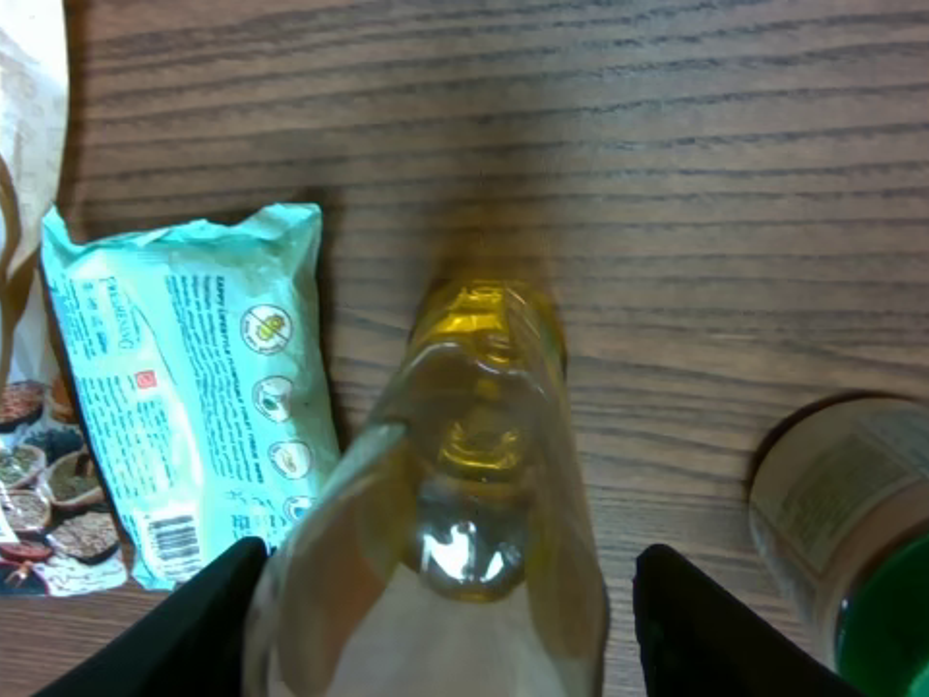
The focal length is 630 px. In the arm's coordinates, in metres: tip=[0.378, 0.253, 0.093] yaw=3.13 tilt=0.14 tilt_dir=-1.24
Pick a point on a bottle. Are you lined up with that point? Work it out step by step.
Bottle: at (928, 545)
Where the gripper would land: (489, 366)
Error right in the picture ≈ 0.090 m
Error up in the picture ≈ -0.012 m
Picture right, in the arm's axes = (cos(yaw), sin(yaw)) = (cos(3.13), sin(3.13)) = (-1.000, 0.012)
Picture up, in the arm's axes = (-sin(yaw), cos(yaw)) = (-0.012, -1.000)
Move = error right · picture right + error up · picture up = 0.090 · (-1.000, 0.012) + (-0.012) · (-0.012, -1.000) = (-0.090, 0.013) m
Goal = tip + move = (0.378, 0.253) + (-0.090, 0.013) = (0.288, 0.266) m
Distance to move = √((-0.090)² + 0.013²) = 0.091 m
Lined up (within 0.02 m)? 0.091 ≥ 0.02, so no
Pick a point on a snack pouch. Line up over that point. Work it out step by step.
Snack pouch: at (188, 299)
Where the gripper would land: (489, 366)
Error right in the picture ≈ -0.075 m
Error up in the picture ≈ 0.026 m
Picture right, in the arm's axes = (cos(yaw), sin(yaw)) = (cos(3.13), sin(3.13)) = (-1.000, 0.012)
Picture up, in the arm's axes = (-sin(yaw), cos(yaw)) = (-0.012, -1.000)
Move = error right · picture right + error up · picture up = -0.075 · (-1.000, 0.012) + 0.026 · (-0.012, -1.000) = (0.075, -0.027) m
Goal = tip + move = (0.378, 0.253) + (0.075, -0.027) = (0.453, 0.226) m
Distance to move = √(0.075² + (-0.027)²) = 0.080 m
Lined up before the move (within 0.02 m)? 0.080 ≥ 0.02, so no
